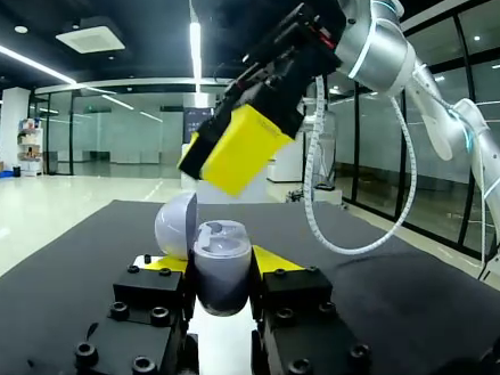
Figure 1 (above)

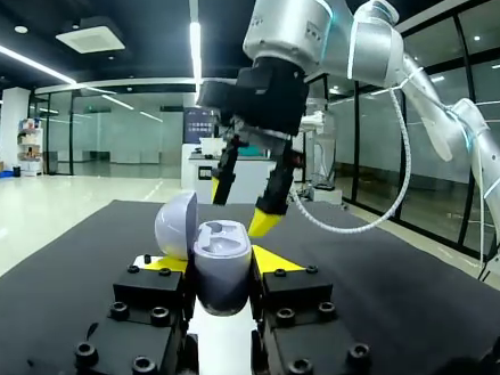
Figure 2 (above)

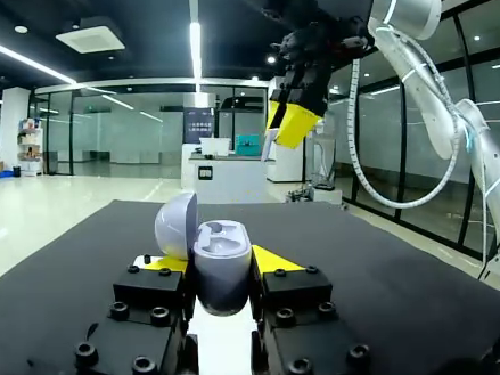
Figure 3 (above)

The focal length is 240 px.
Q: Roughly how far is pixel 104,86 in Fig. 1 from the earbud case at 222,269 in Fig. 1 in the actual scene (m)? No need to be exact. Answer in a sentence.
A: The earbud case at 222,269 in Fig. 1 lies at a distance from pixel 104,86 in Fig. 1 of about 5.8 m.
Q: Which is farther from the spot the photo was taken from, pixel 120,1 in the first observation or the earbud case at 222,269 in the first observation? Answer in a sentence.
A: In terms of distance to the camera, between pixel 120,1 in the first observation and the earbud case at 222,269 in the first observation the larger belongs to pixel 120,1 in the first observation.
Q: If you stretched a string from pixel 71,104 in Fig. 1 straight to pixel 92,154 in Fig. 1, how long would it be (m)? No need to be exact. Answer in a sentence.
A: As the crow flies, pixel 71,104 in Fig. 1 to pixel 92,154 in Fig. 1 is 1.4 m.
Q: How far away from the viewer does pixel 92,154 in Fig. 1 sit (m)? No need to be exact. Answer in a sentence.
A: The camera sees pixel 92,154 in Fig. 1 at a depth of 4.4 m.
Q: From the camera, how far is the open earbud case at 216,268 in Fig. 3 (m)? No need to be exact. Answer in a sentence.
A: From where the picture was taken, the open earbud case at 216,268 in Fig. 3 is about 0.1 m away.
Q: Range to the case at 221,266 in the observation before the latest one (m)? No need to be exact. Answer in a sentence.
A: The estimated depth of the case at 221,266 in the observation before the latest one from the camera is 0.1 m.
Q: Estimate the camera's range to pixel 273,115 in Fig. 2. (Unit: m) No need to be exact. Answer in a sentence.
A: Judging by eye, pixel 273,115 in Fig. 2 is 0.2 m from the camera.
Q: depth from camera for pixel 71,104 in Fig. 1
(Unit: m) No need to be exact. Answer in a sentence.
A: The estimated depth of pixel 71,104 in Fig. 1 from the camera is 4.2 m.
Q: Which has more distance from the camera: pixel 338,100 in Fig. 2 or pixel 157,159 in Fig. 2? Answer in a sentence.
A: Of pixel 157,159 in Fig. 2 and pixel 338,100 in Fig. 2, the one with the larger depth is pixel 157,159 in Fig. 2.
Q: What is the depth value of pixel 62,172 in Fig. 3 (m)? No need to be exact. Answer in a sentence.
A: The range from the camera to pixel 62,172 in Fig. 3 is 4.3 m.
